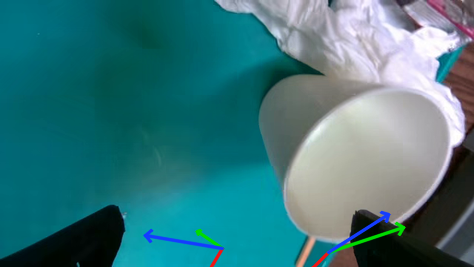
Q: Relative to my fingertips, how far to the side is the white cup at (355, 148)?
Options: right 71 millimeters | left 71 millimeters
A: right 71 millimeters
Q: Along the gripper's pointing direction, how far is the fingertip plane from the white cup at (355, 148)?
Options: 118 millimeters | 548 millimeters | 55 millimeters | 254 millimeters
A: 55 millimeters
